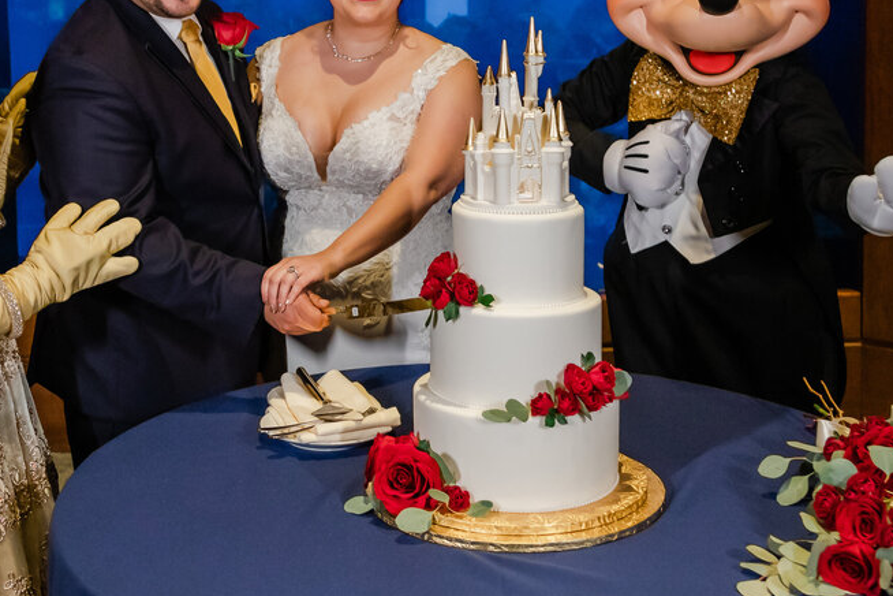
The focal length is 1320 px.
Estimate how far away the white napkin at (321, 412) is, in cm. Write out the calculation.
Edge pixels: (267, 403), (400, 416)
Physical size ≈ 20.2 cm
Size in pixels = √((400 − 267)² + (416 − 403)²) = 134 px
Distance from the camera = focal length × physical size / size in pixels = 1320 × 20.2 / 134 = 199.0 cm
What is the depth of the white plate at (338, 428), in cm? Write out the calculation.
Edge pixels: (267, 401), (400, 424)
Physical size ≈ 19.9 cm
Size in pixels = √((400 − 267)² + (424 − 401)²) = 135 px
Distance from the camera = focal length × physical size / size in pixels = 1320 × 19.9 / 135 = 194.6 cm
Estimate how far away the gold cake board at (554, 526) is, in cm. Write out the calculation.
Edge pixels: (431, 542), (653, 472)
Physical size ≈ 28.7 cm
Size in pixels = √((653 − 431)² + (542 − 472)²) = 233 px
Distance from the camera = focal length × physical size / size in pixels = 1320 × 28.7 / 233 = 162.6 cm
